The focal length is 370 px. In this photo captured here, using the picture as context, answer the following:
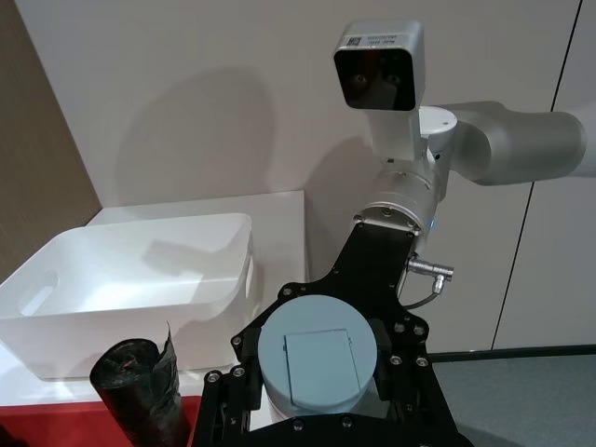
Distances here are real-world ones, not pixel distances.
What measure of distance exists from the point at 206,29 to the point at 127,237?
1.284 feet

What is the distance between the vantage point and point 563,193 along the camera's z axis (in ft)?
2.693

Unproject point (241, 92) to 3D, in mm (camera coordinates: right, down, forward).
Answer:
(-113, -245, 708)

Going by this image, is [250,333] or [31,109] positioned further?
[31,109]

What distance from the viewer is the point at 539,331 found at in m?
1.046

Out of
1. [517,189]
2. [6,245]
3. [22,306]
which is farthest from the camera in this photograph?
[517,189]

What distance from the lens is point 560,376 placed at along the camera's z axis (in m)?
1.062

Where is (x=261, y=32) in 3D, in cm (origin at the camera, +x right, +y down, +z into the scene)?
(-6.9, -33.5, 65.3)

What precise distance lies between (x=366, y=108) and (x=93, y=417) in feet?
1.178

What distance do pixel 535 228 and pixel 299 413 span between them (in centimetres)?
91.6

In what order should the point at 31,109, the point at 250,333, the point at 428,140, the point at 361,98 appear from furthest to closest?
the point at 31,109 > the point at 428,140 > the point at 361,98 > the point at 250,333

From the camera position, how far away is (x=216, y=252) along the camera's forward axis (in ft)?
1.873

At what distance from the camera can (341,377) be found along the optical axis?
5.91 inches

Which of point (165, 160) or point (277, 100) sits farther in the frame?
point (165, 160)

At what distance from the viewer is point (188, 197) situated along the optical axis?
827mm

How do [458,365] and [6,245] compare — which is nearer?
[6,245]

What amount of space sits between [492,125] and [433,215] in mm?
118

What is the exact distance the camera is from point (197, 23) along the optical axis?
64.6 cm

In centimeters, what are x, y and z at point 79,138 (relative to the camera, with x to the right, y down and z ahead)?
(-46.1, -16.9, 76.1)

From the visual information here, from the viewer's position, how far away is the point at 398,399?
14.4 centimetres

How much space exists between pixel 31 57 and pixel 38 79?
0.126 ft

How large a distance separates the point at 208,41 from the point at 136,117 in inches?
8.43

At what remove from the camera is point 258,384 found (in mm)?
155
